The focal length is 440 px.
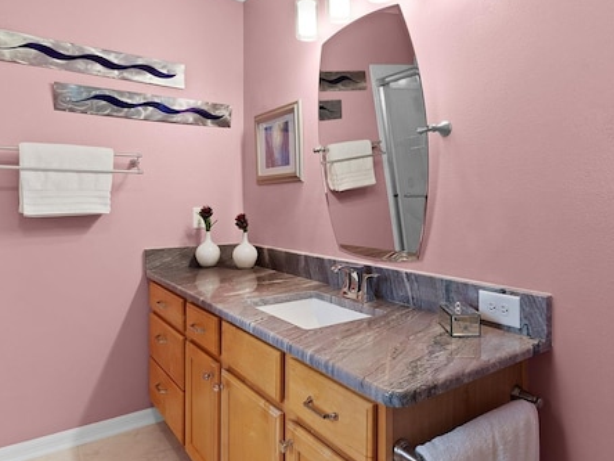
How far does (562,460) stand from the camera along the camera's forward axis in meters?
1.15

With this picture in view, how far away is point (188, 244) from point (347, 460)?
1.78 m

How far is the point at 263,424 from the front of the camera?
135 centimetres

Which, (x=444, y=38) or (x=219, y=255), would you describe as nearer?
(x=444, y=38)

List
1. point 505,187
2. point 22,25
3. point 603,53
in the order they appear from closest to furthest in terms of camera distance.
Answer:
point 603,53
point 505,187
point 22,25

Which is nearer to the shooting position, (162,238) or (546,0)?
(546,0)

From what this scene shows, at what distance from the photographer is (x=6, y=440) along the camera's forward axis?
7.20 feet

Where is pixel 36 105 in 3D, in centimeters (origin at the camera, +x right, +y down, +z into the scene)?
(-128, -60, 216)

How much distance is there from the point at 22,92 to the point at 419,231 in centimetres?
195

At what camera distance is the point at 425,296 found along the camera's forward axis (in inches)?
59.3

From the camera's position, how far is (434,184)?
1.47 m

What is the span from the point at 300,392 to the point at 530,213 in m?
0.80

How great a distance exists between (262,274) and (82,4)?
1.63 metres

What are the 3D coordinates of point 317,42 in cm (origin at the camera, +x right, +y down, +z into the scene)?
(5, -89, 203)

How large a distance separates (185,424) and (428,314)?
1.17 meters

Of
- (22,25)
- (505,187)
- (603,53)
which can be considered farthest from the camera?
(22,25)

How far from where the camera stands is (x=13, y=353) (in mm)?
2194

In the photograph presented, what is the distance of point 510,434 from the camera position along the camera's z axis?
104 cm

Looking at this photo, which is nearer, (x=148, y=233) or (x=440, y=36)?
(x=440, y=36)

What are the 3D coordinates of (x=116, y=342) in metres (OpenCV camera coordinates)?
(-0.99, 0.59, 2.43)

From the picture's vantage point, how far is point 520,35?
3.84 ft

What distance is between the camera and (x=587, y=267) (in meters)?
1.06

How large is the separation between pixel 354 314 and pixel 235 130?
152 cm
